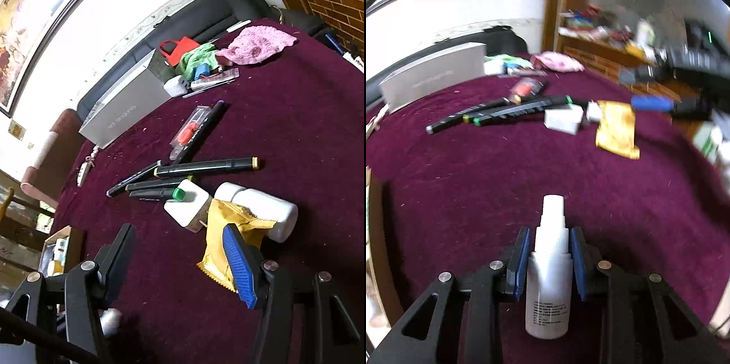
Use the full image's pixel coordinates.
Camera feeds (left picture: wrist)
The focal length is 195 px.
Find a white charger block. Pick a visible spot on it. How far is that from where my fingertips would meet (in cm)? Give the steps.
Where the fingertips would meet: at (179, 233), depth ~ 12.9 cm
White charger block: at (188, 207), depth ~ 21.4 cm
Ahead = object depth - fingertip depth = 21.4 - 12.9 = 8.5 cm
Right of the fingertips ~ 1.0 cm
Down from the fingertips ~ -0.6 cm
Straight-line distance = sqrt(ahead**2 + right**2 + down**2) = sqrt(8.5**2 + 1.0**2 + (-0.6)**2) = 8.6 cm
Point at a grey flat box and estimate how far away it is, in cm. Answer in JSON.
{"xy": [128, 105], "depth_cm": 44.7}
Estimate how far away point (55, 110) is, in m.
1.773
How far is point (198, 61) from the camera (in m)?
0.423
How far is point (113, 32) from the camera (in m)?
1.221
